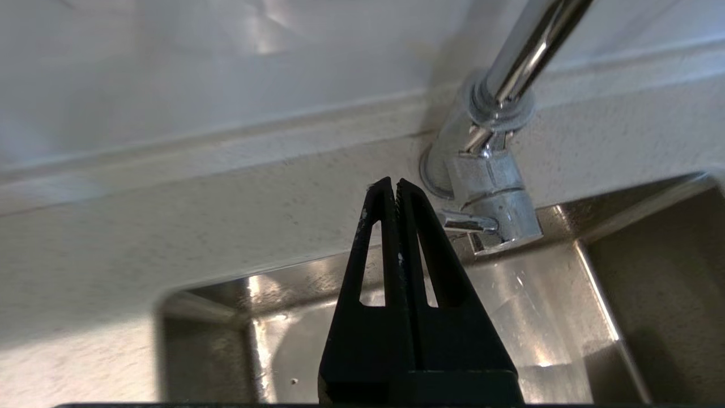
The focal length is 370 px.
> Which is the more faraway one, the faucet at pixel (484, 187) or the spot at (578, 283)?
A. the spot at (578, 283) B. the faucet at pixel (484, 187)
A.
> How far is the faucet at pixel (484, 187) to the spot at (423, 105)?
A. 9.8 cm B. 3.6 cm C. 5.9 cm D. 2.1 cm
A.
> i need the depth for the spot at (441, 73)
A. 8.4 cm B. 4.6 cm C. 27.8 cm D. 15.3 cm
C.
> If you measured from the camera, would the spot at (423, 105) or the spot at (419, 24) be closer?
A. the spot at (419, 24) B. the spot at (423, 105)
A.
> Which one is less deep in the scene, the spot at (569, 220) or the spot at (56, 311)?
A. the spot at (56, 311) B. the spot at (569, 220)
A.
